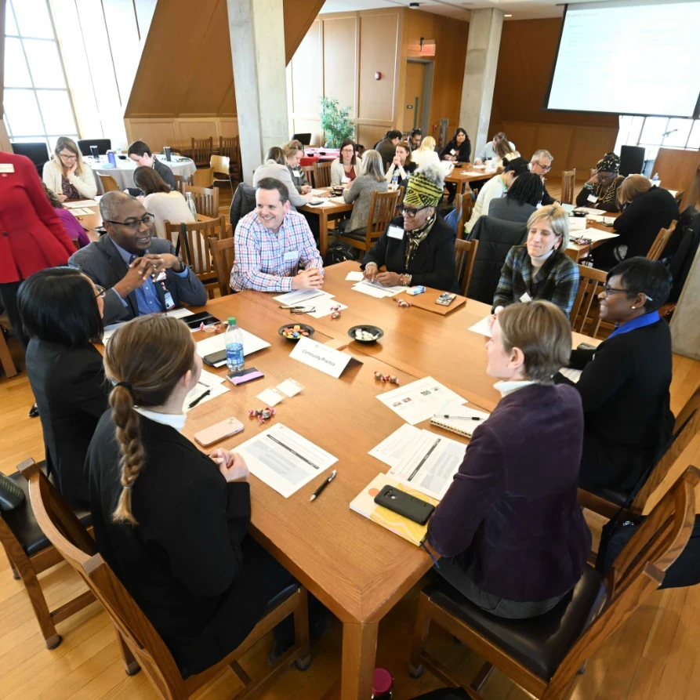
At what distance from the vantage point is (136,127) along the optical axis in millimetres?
8594

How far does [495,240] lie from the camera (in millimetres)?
2984

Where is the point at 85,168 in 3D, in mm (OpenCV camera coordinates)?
(-2740, -1873, 4637)

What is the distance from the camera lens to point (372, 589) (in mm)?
1014

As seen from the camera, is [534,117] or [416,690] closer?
[416,690]

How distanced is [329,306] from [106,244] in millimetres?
1136

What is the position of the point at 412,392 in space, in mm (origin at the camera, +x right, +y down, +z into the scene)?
(235, 158, 1679)

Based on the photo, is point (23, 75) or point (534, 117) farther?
point (534, 117)

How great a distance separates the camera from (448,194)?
6.95 meters

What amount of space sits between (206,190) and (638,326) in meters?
3.94

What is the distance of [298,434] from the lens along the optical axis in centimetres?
147

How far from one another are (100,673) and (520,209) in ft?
12.1

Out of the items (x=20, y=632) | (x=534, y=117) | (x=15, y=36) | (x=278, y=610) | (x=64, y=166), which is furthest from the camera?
(x=534, y=117)

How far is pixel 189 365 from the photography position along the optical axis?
1069 mm

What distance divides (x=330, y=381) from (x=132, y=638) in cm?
100

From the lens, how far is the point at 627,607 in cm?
92

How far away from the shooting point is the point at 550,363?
1.08 m

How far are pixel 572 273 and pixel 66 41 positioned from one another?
10.6m

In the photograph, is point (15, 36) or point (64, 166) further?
point (15, 36)

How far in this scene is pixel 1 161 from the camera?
242 cm

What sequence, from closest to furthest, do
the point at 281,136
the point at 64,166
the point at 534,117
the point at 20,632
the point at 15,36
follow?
the point at 20,632, the point at 64,166, the point at 281,136, the point at 15,36, the point at 534,117

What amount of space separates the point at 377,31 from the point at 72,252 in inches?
338

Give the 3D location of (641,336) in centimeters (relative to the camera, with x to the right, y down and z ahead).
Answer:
(105, -5, 161)
